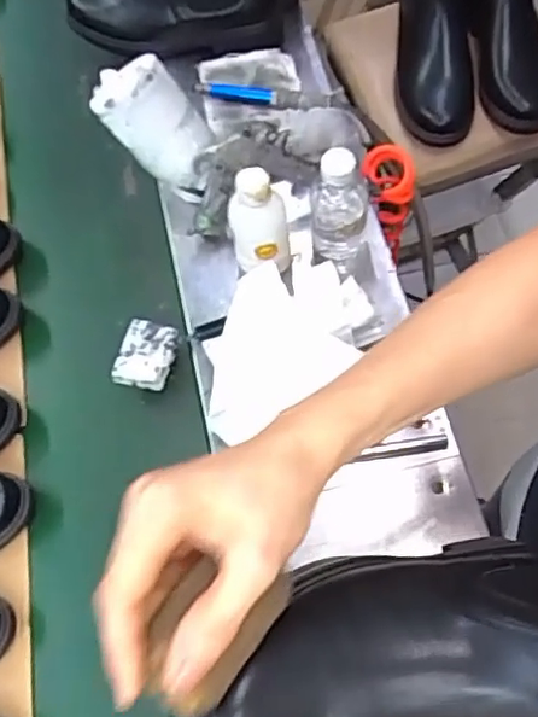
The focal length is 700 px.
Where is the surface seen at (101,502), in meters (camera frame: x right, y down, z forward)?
(-0.171, 0.150, 0.735)

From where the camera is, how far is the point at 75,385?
79.4cm

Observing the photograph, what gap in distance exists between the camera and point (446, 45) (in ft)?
2.666

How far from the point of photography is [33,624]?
68.5cm

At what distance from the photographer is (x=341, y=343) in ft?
2.138

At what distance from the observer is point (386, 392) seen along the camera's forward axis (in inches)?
13.57

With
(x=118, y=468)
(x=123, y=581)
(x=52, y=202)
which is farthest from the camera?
(x=52, y=202)

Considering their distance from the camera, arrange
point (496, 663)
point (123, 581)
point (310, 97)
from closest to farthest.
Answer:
point (123, 581) → point (496, 663) → point (310, 97)

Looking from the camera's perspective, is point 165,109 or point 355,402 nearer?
point 355,402

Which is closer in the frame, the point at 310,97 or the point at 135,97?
the point at 135,97

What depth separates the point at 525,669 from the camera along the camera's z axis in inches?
11.99

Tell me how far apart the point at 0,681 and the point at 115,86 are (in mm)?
575

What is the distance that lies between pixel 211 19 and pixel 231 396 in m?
0.504

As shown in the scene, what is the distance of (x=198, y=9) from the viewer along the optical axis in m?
0.855

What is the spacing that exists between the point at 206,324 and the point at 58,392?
0.191 meters

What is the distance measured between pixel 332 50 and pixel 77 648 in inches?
32.55

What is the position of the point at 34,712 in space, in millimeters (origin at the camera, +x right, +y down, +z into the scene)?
(-210, 320, 644)

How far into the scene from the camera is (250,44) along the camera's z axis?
0.904 m

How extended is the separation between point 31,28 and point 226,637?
106.8cm

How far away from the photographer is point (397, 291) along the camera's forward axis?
0.745 m

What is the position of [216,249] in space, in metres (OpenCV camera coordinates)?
(-0.057, -0.122, 0.788)

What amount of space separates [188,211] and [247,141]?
0.143 m

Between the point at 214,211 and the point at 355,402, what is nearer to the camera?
the point at 355,402
